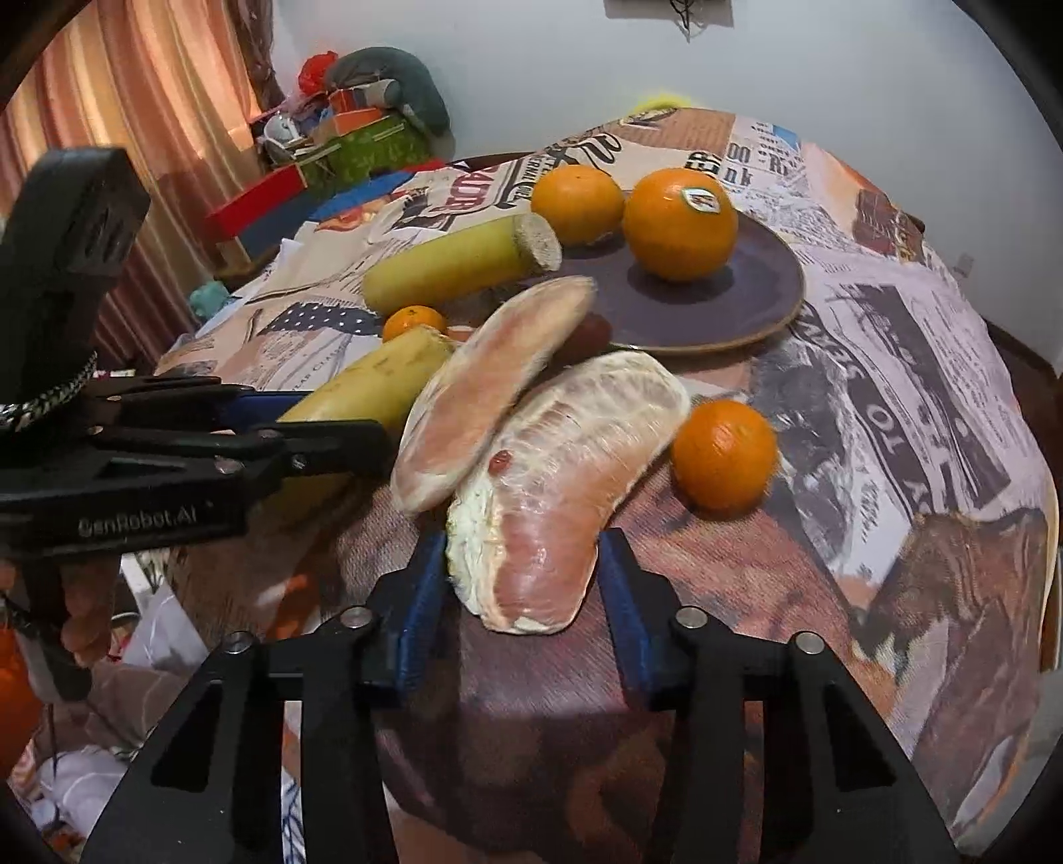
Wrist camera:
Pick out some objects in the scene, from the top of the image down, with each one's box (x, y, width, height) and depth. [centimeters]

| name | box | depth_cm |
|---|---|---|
| red box | [311, 108, 72, 38] | 104.9 |
| red box | [207, 164, 101, 78] | 82.0 |
| large orange fruit | [530, 165, 95, 81] | 22.3 |
| large orange fruit | [623, 168, 115, 114] | 17.5 |
| dark round plate | [551, 213, 254, 142] | 18.9 |
| yellow banana | [361, 213, 200, 102] | 18.0 |
| large orange fruit | [382, 306, 65, 36] | 19.2 |
| large orange fruit | [672, 400, 106, 113] | 11.5 |

